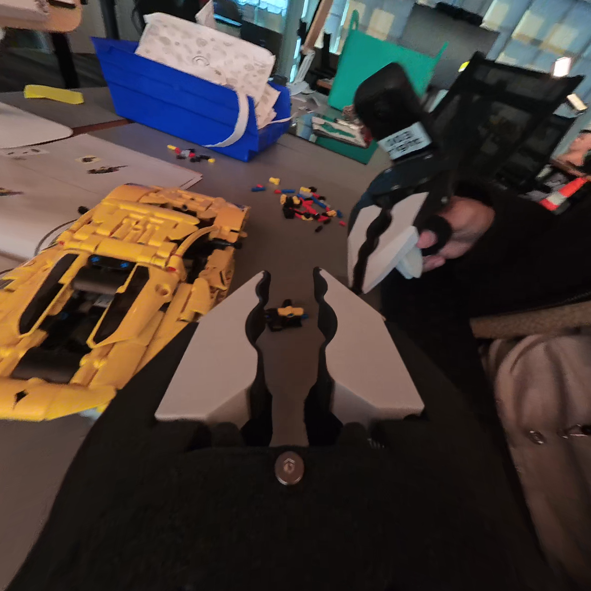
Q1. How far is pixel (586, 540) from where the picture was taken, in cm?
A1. about 15.5 centimetres

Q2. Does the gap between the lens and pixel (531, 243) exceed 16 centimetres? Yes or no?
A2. yes

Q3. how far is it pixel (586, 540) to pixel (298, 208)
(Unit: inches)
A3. about 16.4 inches

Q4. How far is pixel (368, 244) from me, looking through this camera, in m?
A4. about 0.221 metres

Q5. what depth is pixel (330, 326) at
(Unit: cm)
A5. about 10.1 centimetres

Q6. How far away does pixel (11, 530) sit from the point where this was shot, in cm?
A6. about 11.2 centimetres

